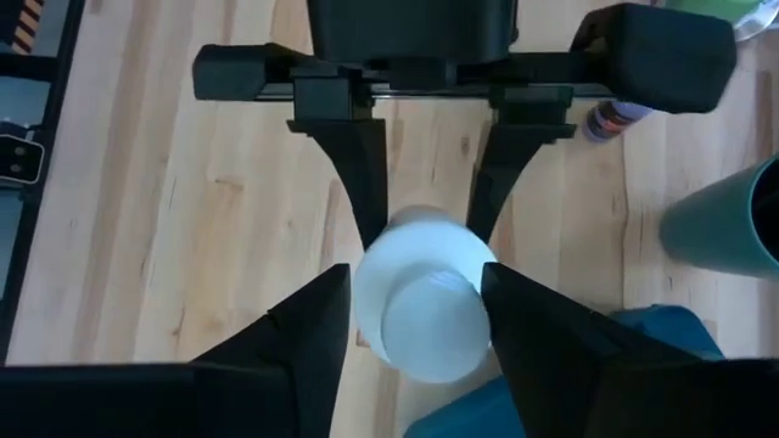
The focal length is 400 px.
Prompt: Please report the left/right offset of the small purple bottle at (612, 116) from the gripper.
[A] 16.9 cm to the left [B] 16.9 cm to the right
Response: [B] 16.9 cm to the right

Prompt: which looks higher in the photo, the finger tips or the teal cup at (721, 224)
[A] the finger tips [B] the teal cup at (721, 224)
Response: [B] the teal cup at (721, 224)

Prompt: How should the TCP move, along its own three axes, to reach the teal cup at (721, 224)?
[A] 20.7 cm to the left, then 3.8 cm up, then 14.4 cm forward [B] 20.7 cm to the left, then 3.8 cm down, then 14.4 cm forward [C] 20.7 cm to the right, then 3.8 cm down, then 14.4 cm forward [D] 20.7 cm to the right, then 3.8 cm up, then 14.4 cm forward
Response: [C] 20.7 cm to the right, then 3.8 cm down, then 14.4 cm forward

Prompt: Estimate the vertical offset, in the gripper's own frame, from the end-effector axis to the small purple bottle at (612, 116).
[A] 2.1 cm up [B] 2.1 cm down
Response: [A] 2.1 cm up

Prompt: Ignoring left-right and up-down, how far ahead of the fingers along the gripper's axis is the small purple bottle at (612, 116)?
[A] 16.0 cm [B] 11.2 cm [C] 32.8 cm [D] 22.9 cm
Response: [D] 22.9 cm

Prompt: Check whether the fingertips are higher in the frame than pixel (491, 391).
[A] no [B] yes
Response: [B] yes

